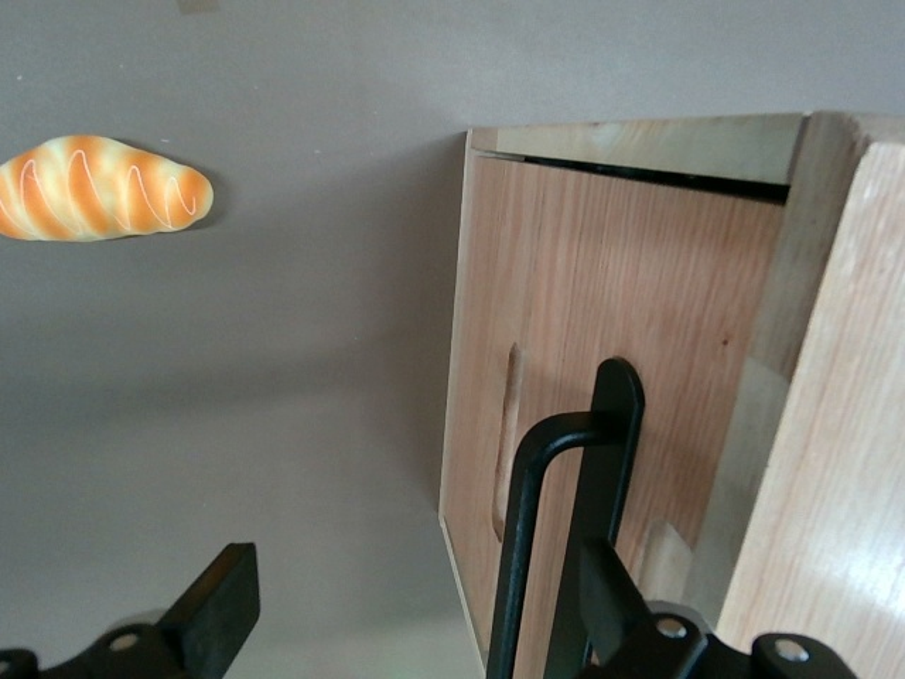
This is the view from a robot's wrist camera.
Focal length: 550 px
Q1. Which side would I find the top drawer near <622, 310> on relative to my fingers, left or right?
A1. Right.

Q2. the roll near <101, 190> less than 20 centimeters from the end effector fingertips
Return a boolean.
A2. False

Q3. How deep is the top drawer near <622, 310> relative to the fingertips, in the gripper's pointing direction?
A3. Approximately 3.2 centimeters.

